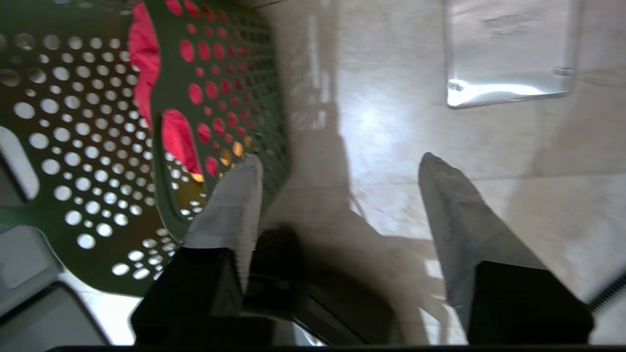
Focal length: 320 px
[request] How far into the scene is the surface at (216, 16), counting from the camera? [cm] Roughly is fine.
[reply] 39 centimeters
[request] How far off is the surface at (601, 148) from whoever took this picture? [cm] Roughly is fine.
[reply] 47 centimeters
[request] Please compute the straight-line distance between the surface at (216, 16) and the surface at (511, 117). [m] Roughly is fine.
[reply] 0.46 meters
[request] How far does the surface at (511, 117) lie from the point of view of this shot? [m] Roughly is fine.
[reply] 0.49 meters
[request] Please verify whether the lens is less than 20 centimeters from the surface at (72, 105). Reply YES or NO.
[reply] NO
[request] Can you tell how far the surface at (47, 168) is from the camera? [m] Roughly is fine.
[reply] 0.44 meters
